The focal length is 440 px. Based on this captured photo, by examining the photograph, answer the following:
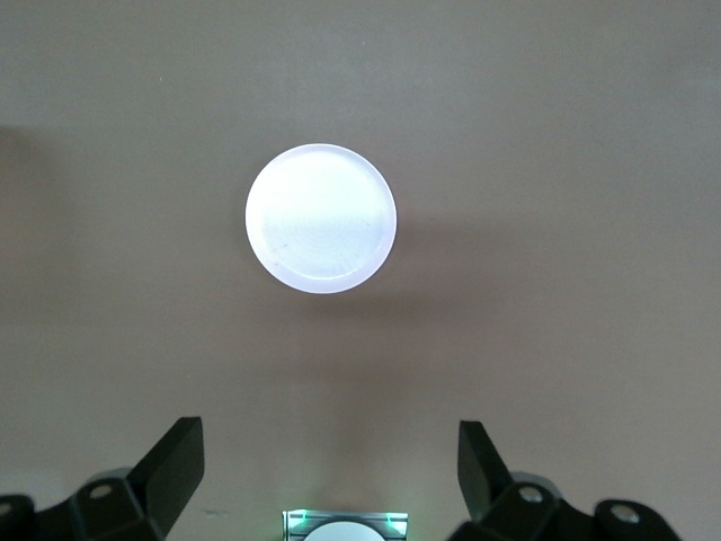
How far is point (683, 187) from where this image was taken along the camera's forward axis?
0.538 metres

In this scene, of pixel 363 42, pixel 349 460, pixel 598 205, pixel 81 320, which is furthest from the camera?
pixel 349 460

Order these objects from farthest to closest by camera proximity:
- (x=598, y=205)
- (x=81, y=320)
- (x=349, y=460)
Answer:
(x=349, y=460), (x=81, y=320), (x=598, y=205)

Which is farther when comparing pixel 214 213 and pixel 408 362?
pixel 408 362

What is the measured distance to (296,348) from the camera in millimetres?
602

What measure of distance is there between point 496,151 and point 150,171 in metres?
0.426

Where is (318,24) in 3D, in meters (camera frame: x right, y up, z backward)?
(-0.051, 0.282, -0.491)

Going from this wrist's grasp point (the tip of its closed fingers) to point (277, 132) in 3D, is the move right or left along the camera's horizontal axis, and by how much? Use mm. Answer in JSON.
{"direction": "left", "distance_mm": 92}

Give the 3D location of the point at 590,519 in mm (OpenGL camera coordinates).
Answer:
(53, -58, -101)

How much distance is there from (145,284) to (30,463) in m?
0.360

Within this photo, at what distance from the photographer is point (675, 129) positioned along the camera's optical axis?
519mm

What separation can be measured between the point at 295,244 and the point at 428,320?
0.204 m

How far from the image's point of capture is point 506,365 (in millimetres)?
606

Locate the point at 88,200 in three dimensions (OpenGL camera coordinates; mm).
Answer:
(-348, 92, -548)

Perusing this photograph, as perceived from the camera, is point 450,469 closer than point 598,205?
No

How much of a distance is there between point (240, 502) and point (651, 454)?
2.066 feet

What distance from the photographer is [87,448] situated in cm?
65.1

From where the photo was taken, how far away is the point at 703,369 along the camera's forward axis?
23.85 inches

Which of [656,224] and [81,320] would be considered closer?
[656,224]

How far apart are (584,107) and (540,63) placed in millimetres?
75

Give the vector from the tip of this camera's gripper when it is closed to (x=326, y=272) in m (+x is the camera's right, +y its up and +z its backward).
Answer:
(-0.037, 0.060, -0.405)

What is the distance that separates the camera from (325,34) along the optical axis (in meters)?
0.494

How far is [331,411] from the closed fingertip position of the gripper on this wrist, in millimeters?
488

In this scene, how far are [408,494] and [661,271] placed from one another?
48.3cm

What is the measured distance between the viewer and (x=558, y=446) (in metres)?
0.643

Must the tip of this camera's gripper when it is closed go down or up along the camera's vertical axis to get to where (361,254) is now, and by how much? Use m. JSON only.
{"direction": "up", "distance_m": 0.083}

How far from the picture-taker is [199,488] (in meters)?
0.670
